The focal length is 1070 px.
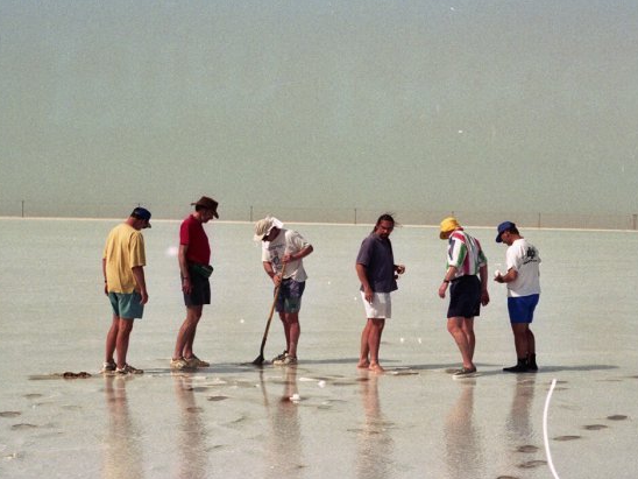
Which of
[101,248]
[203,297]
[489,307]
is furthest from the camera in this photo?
[101,248]

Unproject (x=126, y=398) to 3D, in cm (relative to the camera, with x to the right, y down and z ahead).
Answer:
(-166, 137, 927)

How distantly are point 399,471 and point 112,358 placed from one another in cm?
475

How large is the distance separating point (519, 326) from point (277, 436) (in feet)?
12.8

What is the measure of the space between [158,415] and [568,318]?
956cm

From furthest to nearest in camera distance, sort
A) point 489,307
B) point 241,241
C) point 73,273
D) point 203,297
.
point 241,241
point 73,273
point 489,307
point 203,297

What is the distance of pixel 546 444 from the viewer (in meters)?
7.39

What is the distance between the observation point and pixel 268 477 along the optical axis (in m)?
6.49

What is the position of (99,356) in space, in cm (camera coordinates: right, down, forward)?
(-243, 129, 1192)

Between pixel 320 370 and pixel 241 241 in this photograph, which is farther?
pixel 241 241

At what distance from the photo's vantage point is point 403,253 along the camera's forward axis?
1539 inches

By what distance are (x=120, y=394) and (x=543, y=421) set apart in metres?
3.69

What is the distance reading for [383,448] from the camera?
731 centimetres

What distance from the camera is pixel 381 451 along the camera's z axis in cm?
720

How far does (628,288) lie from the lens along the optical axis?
2296cm

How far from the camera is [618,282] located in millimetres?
24732

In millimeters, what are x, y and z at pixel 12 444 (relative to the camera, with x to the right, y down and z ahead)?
(-2101, 1404, 7393)

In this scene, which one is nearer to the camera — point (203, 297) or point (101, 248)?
point (203, 297)

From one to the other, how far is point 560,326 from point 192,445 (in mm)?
9176

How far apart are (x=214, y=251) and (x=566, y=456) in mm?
32530

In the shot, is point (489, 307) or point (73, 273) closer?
point (489, 307)

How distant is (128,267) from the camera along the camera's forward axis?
1019 cm

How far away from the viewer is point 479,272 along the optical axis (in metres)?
10.9
